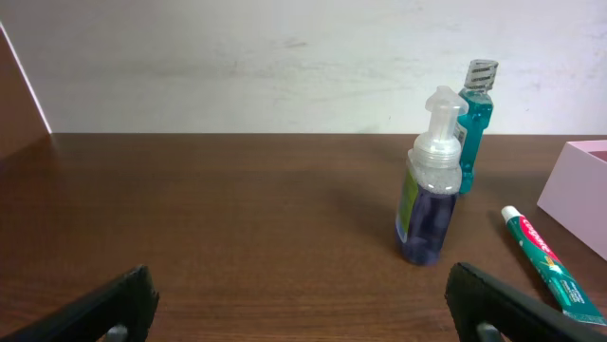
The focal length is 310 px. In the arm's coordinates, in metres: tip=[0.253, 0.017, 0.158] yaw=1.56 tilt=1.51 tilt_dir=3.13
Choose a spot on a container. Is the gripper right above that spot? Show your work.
Container: at (583, 185)
Where the gripper would land: below the image
Offset right in the image ≈ 0.319 m
Offset up in the image ≈ 0.228 m
Image right, in the arm's axes = (cos(yaw), sin(yaw)) = (cos(1.56), sin(1.56)) = (0.011, 1.000)
Image up, in the arm's axes = (-sin(yaw), cos(yaw)) = (-1.000, 0.011)
Move = offset right * image right + offset up * image up = 0.319 * (0.011, 1.000) + 0.228 * (-1.000, 0.011) = (-0.224, 0.322) m
New position = tip + move = (0.253, 0.017) + (-0.224, 0.322) = (0.029, 0.339) m
Distance to move = sqrt((-0.224)^2 + 0.322^2) = 0.392 m
Lined up (within 0.02 m)? 0.392 >= 0.02, so no
